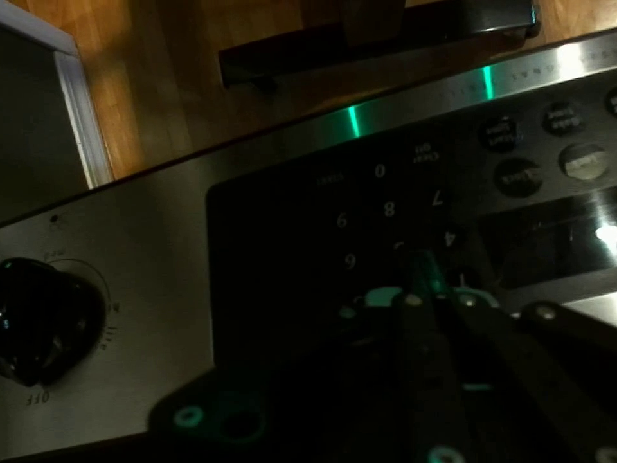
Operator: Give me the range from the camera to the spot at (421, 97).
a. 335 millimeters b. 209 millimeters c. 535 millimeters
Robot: b
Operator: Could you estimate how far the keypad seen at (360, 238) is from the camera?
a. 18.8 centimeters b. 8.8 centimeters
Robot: a
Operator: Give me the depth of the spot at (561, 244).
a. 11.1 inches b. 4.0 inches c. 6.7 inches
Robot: c
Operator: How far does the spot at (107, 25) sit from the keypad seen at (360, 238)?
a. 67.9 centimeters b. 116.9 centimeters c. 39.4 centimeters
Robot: b
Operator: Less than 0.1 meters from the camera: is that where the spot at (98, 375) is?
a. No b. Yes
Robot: a
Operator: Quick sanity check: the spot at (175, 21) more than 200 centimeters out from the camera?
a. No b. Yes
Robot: a
